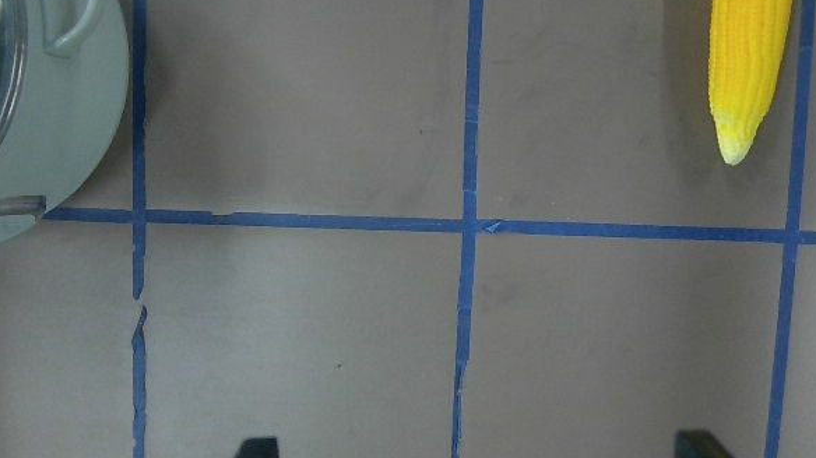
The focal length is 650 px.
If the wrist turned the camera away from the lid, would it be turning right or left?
right
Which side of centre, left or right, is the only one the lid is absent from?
right
